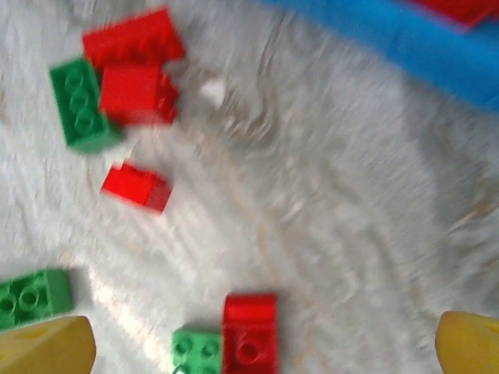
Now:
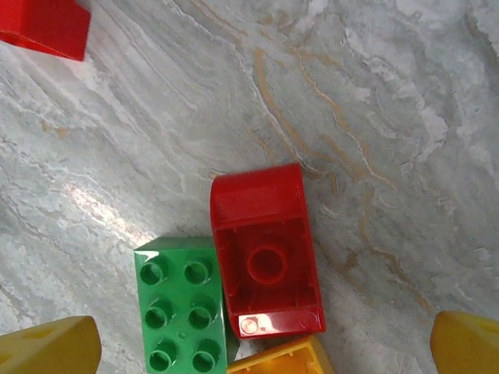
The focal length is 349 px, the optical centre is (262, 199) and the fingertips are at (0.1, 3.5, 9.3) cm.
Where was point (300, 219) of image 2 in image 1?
[271, 327]
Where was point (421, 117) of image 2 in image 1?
[346, 277]
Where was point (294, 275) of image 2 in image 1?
[263, 361]
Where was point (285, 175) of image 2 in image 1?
[266, 300]
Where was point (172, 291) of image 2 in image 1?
[191, 360]
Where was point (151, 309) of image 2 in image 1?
[177, 370]
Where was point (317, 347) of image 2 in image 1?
out of view
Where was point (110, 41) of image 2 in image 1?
[179, 207]
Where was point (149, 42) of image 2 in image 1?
[202, 211]
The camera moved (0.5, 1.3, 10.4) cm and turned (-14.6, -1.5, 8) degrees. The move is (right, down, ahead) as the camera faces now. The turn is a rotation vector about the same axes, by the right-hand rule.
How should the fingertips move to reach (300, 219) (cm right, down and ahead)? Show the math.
In image 1: (271, 327)
Lens distortion: small
With the camera's turn undone = (271, 327) rotated by (14.6, 1.5, -8) degrees = (290, 230)
Parallax in y = 230 - 219 = 11 px
Pixels from centre = 230 - 199 = 31 px
Depth = (focal length * move down - pixels from centre * move ahead) / parallax = (349 * 1.3 - 31 * 10.4) / 11 = (453.7 - 322.4) / 11 = 131.3 / 11 = 11.9 cm
Right of the camera = (x - centre x) * depth / focal length = (300 - 262) * 11.9 / 349 = 1.3 cm
Down from the camera = (y - centre y) * depth / focal length = (219 - 199) * 11.9 / 349 = 0.7 cm
Offset = (right, down, depth) - fingertips = (1.3, 0.7, 11.9) - (0.1, 3.5, 9.3) = (1.2, -2.8, 2.6) cm
Between the fingers? no
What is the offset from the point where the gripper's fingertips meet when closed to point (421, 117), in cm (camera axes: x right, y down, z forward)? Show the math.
In image 1: (346, 277)
Lens distortion: small
With the camera's turn undone = (346, 277) rotated by (14.6, 1.5, -8) degrees = (358, 174)
Parallax in x = 358 - 421 = -63 px
Pixels from centre = 358 - 262 = 96 px
Depth = (focal length * move right - pixels from centre * move ahead) / parallax = (349 * 0.5 - 96 * 10.4) / (-63) = (174.5 - 998.4) / (-63) = -823.9 / (-63) = 13.1 cm
Right of the camera = (x - centre x) * depth / focal length = (421 - 262) * 13.1 / 349 = 6.0 cm
Down from the camera = (y - centre y) * depth / focal length = (117 - 199) * 13.1 / 349 = -3.1 cm
Offset = (right, down, depth) - fingertips = (6.0, -3.1, 13.1) - (0.1, 3.5, 9.3) = (5.9, -6.6, 3.8) cm
Between the fingers? no
